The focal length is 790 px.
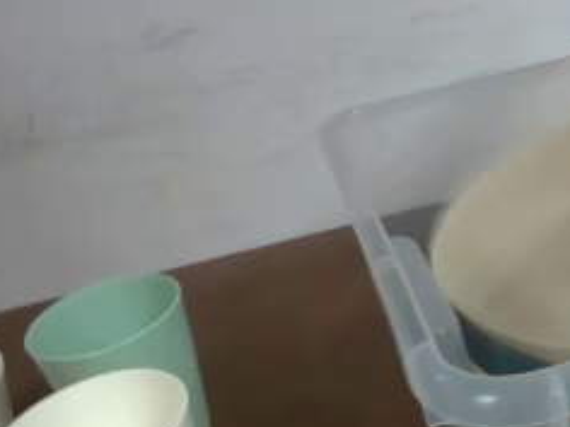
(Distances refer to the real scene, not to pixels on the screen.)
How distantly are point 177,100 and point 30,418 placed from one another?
1.036 ft

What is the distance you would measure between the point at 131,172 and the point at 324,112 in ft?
0.485

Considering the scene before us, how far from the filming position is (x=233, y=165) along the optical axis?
0.608 m

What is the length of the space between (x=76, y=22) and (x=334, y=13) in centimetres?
17.4

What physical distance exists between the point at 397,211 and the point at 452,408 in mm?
256

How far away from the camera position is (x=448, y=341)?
203mm

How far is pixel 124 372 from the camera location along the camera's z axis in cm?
33.1

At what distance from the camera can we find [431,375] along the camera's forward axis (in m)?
0.189

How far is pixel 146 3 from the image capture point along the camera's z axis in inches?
22.38

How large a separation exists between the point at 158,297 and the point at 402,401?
136 millimetres

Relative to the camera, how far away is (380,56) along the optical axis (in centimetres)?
58.9

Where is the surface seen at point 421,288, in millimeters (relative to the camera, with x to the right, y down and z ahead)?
(41, 22, 230)

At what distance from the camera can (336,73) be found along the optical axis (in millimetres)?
591

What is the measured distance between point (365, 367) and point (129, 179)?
0.254m

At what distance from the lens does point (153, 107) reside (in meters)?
0.591

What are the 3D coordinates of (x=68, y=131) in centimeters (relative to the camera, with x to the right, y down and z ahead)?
(-14.8, -5.6, 59.3)

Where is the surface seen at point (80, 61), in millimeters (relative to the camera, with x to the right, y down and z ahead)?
(-135, -102, 578)

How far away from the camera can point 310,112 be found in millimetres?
599

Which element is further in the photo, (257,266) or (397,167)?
(257,266)
